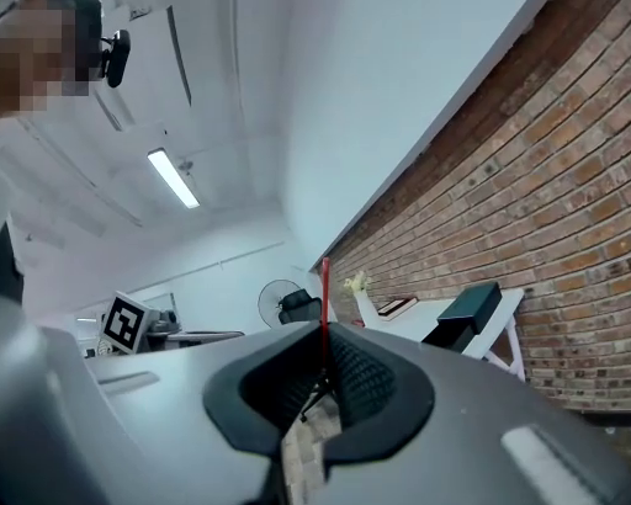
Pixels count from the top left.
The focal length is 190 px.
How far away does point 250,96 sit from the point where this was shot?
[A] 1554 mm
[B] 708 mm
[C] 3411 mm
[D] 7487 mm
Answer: [A]
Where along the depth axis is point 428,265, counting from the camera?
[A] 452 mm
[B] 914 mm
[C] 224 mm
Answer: [B]
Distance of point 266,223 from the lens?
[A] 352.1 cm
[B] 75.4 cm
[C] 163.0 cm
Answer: [A]
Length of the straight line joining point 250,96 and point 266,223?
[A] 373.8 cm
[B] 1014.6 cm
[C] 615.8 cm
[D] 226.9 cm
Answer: [D]
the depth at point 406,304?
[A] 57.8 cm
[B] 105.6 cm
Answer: [B]
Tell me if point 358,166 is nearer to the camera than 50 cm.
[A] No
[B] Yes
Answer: [A]
